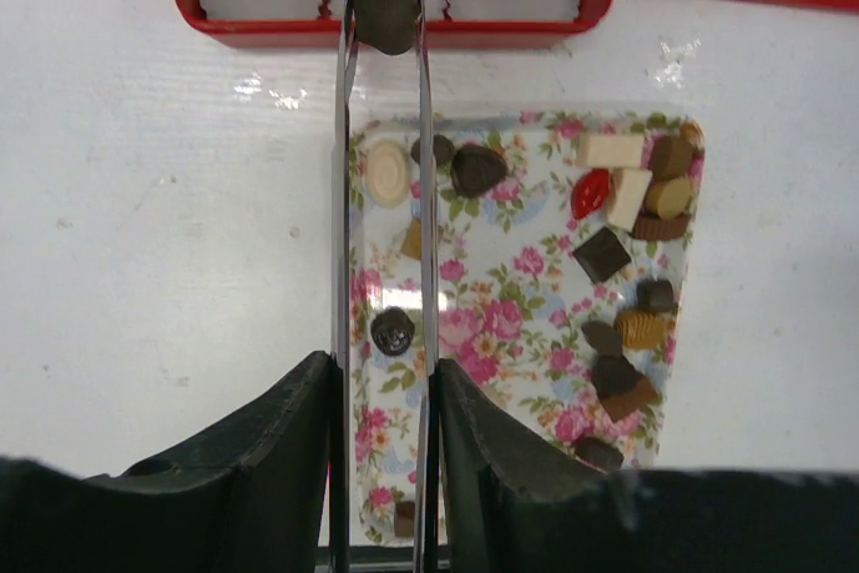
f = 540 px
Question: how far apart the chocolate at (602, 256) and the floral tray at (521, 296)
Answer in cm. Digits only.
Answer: 5.5

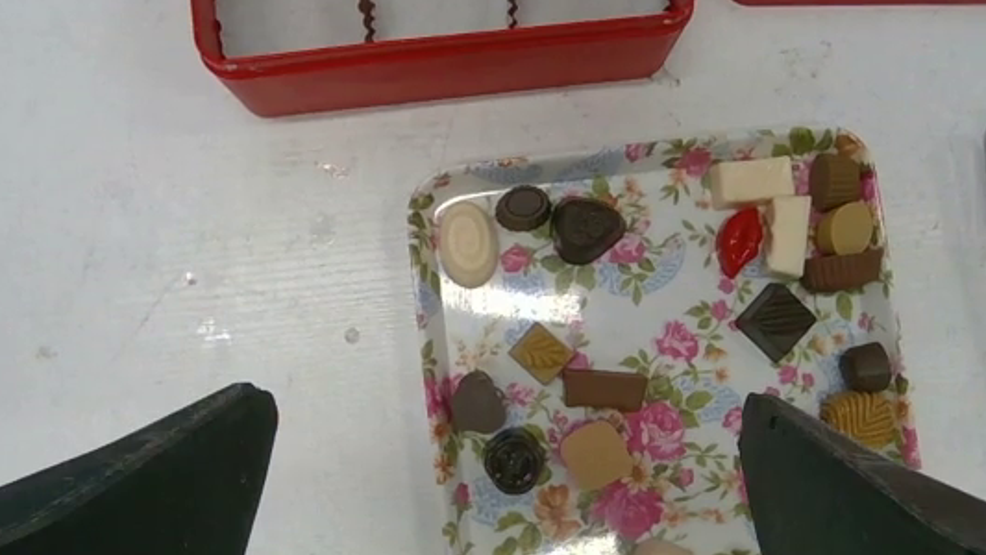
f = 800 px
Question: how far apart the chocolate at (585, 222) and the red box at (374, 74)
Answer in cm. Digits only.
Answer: 10.9

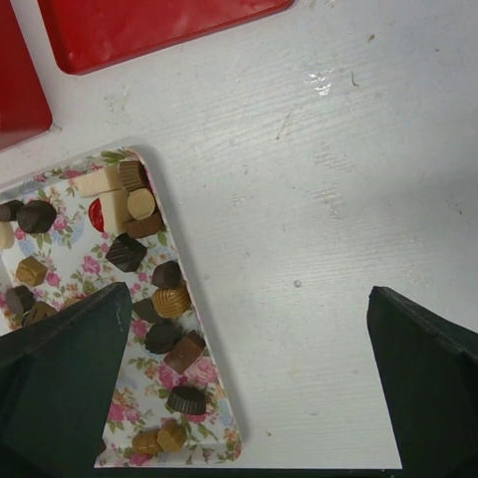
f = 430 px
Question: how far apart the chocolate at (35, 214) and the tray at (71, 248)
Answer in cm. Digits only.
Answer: 4.3

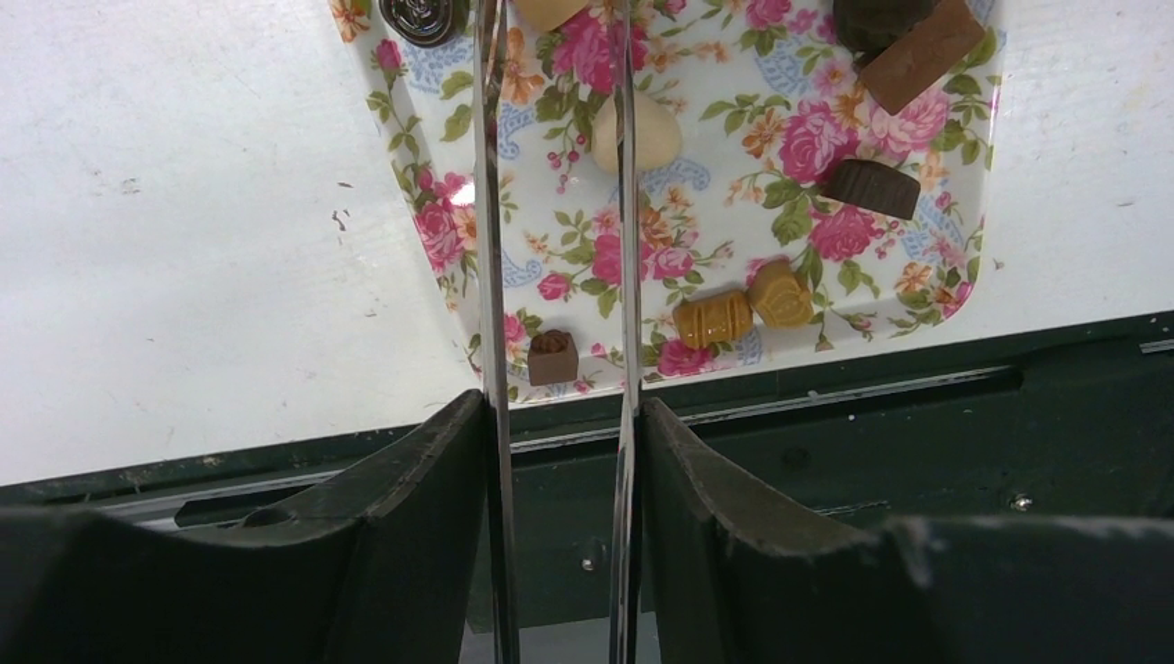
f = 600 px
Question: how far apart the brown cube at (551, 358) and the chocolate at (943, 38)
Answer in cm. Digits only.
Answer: 18.1

